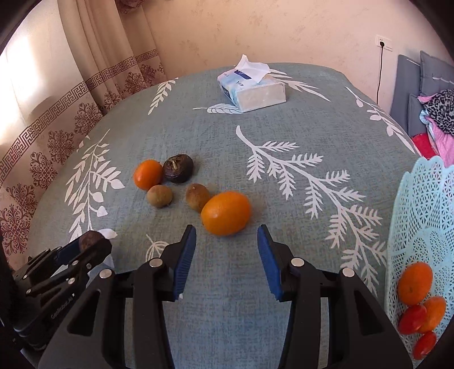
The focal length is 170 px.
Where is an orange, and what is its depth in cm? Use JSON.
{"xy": [226, 213], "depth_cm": 13.9}
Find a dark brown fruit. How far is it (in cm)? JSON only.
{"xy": [178, 167], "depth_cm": 19.9}
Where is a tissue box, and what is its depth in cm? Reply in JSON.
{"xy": [248, 95], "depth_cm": 25.5}
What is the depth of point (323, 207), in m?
0.151
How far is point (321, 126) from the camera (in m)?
0.221
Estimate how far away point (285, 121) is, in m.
0.242
